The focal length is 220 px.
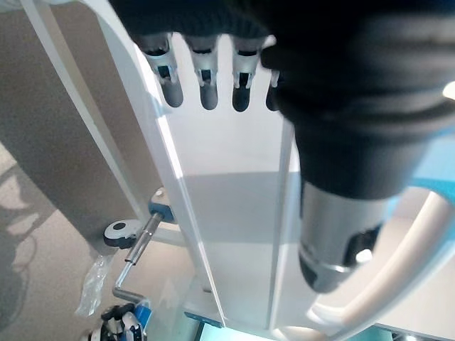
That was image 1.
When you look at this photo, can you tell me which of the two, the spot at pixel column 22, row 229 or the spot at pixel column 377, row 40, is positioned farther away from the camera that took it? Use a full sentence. In terms of distance to the camera, between the spot at pixel column 22, row 229 and the spot at pixel column 377, row 40 the larger belongs to the spot at pixel column 22, row 229.
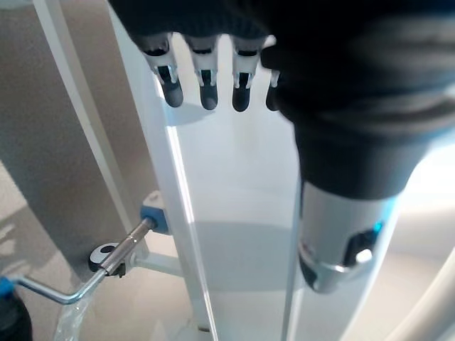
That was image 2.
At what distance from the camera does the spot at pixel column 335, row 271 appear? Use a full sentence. In camera coordinates, the spot at pixel column 335, row 271 has a depth of 3.3 inches.
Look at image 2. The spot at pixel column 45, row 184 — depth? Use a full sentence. In camera coordinates, the spot at pixel column 45, row 184 has a depth of 20.0 inches.
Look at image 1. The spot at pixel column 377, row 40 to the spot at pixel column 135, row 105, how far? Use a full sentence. Going straight from the spot at pixel column 377, row 40 to the spot at pixel column 135, row 105 covers 8.2 inches.
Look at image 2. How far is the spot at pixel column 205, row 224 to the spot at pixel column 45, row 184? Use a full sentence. The Euclidean distance from the spot at pixel column 205, row 224 to the spot at pixel column 45, row 184 measures 18.9 inches.
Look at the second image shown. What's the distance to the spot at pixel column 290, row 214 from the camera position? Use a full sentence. The spot at pixel column 290, row 214 is at a depth of 7.9 inches.
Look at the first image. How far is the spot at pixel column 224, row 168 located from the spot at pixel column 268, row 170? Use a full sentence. Between the spot at pixel column 224, row 168 and the spot at pixel column 268, row 170, the distance is 1.8 inches.
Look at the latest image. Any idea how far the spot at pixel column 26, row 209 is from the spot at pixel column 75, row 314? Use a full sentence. The spot at pixel column 26, row 209 and the spot at pixel column 75, row 314 sit about 12.8 inches from each other.
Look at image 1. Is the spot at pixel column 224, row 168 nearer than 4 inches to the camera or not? nope
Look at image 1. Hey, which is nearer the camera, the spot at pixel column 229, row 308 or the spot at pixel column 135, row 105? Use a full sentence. Looking at the spot at pixel column 229, row 308 and the spot at pixel column 135, row 105, what sits nearer the lens is the spot at pixel column 135, row 105.
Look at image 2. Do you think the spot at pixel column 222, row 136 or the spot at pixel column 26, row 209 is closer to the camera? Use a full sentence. Of the spot at pixel column 26, row 209 and the spot at pixel column 222, row 136, the one nearer the lens is the spot at pixel column 222, row 136.
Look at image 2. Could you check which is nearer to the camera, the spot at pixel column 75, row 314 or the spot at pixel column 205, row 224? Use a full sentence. Of the spot at pixel column 205, row 224 and the spot at pixel column 75, row 314, the one nearer the lens is the spot at pixel column 205, row 224.
